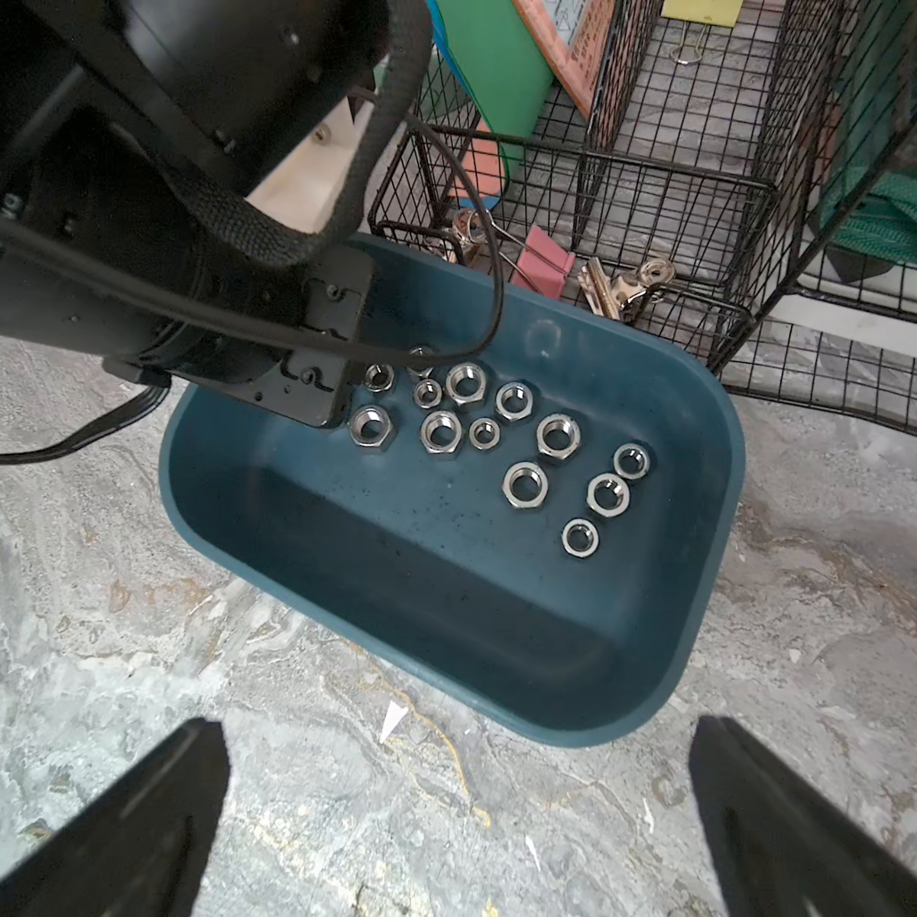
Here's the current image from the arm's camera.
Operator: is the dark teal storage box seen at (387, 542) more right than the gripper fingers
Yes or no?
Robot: No
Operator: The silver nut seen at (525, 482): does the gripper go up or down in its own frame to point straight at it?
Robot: down
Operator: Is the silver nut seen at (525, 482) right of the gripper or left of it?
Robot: right
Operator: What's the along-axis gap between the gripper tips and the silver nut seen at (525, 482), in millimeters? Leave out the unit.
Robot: 185
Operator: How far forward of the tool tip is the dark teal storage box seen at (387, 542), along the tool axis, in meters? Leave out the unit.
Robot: 0.169
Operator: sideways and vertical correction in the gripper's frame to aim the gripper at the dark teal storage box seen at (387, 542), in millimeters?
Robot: 44 left, 79 down
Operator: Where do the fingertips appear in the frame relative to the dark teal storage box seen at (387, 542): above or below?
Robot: Below
